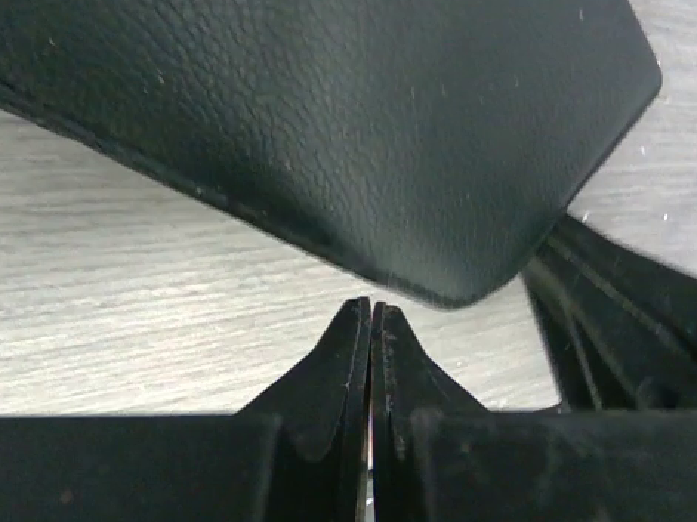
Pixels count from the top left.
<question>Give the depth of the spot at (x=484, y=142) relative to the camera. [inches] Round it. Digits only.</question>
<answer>6</answer>
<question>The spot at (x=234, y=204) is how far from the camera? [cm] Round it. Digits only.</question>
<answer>14</answer>
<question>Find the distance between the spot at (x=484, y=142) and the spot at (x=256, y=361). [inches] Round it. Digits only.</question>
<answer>4</answer>
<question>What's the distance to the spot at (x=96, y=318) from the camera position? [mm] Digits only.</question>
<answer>160</answer>
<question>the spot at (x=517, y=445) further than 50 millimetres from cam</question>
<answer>no</answer>
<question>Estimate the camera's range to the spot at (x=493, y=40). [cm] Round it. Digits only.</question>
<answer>15</answer>
